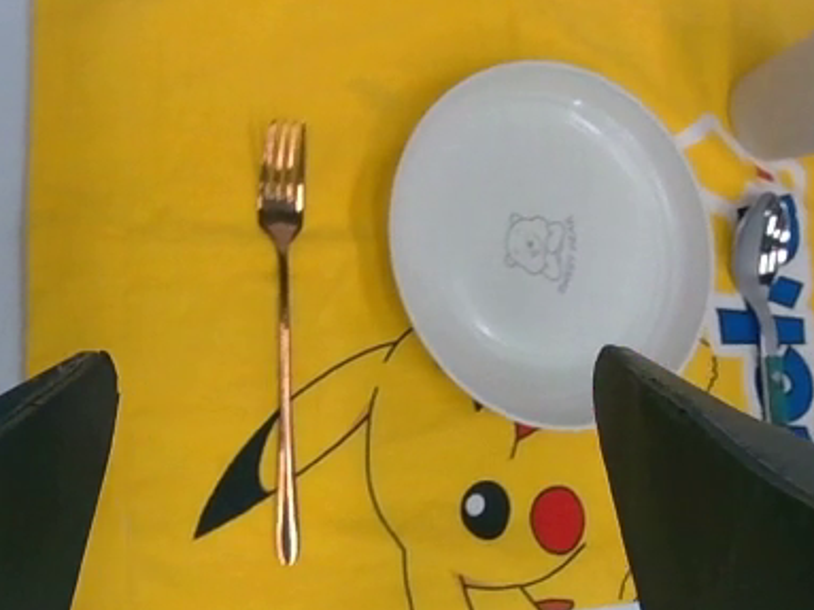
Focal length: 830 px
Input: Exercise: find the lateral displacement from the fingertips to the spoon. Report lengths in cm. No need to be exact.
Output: right by 24 centimeters
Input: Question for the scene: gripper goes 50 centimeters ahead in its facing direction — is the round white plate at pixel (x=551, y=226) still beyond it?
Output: no
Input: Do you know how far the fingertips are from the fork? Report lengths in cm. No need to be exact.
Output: 29 centimeters
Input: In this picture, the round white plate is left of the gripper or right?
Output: right
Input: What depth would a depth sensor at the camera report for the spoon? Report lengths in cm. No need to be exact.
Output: 49 centimeters
